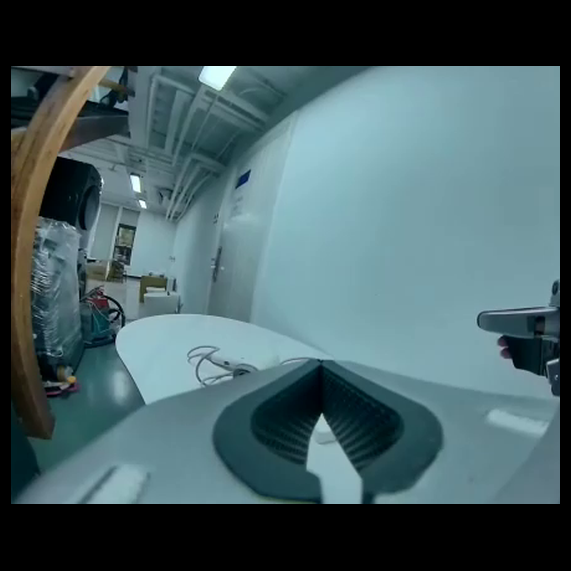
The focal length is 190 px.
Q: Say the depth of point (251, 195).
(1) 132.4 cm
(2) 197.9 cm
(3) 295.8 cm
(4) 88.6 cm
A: 1
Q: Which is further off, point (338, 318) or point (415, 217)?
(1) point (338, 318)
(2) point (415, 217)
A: 1
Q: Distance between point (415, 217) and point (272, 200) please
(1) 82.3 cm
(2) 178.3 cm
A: 1
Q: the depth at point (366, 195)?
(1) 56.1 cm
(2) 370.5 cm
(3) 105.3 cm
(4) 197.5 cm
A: 1
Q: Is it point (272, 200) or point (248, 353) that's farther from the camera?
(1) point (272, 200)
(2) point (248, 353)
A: 1
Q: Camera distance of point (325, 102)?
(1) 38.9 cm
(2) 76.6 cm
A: 2
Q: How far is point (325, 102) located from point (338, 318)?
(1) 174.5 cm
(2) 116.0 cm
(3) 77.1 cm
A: 2
